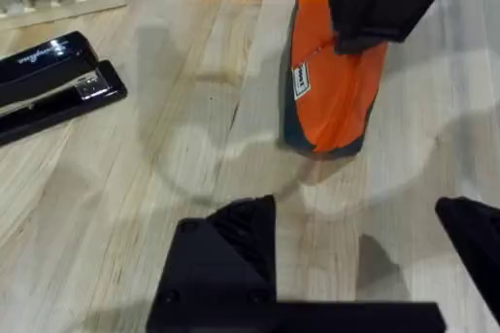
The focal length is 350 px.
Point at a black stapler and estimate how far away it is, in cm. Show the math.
Location: (50, 83)
Endpoints: (20, 53), (49, 126)
Span in pixels = √((49 - 20)² + (126 - 53)²) = 79 px
Real span ≈ 6.5 cm
Distance from the camera = focal length · real span / span in pixels = 350 · 6.5 / 79 = 28.8 cm
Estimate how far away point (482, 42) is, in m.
0.438
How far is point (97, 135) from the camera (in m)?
0.319
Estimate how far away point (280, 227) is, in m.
0.307
